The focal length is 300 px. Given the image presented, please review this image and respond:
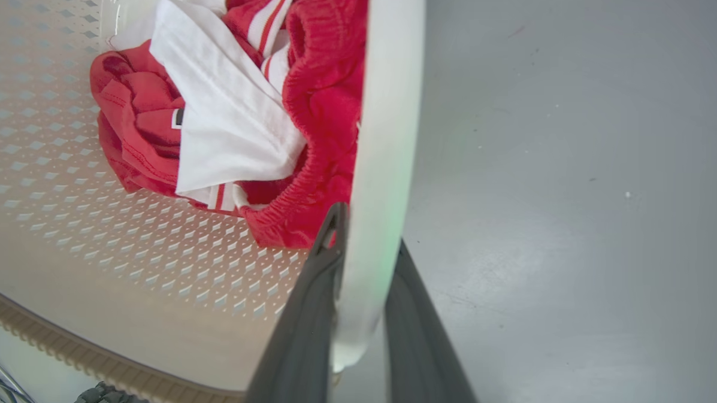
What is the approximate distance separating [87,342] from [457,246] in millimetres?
247

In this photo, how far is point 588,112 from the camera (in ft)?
0.640

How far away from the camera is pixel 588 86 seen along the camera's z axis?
19.0 cm

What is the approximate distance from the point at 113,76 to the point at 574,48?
1.118 ft

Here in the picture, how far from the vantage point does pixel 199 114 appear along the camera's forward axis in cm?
17.7

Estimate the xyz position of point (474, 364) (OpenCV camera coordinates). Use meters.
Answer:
(0.110, 0.156, 0.285)

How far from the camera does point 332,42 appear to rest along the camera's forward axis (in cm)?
14.0

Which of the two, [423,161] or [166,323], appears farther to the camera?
[423,161]

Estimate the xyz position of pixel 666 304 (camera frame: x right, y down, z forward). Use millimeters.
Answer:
(242, 81, 227)

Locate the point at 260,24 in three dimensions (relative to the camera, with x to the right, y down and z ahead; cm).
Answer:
(-5.9, -10.7, 17.3)

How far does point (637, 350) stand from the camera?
0.247 meters

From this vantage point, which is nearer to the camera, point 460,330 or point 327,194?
point 327,194

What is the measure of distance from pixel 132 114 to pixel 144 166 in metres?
0.041

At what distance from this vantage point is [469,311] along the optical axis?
0.878ft

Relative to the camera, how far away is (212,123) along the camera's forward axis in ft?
0.583

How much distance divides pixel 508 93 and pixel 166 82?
24.8 centimetres

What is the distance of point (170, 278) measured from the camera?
0.192 metres

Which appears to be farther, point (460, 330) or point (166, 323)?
point (460, 330)

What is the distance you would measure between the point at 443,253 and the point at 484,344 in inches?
3.91

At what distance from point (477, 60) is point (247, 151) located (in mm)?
165

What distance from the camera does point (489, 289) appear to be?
257 mm
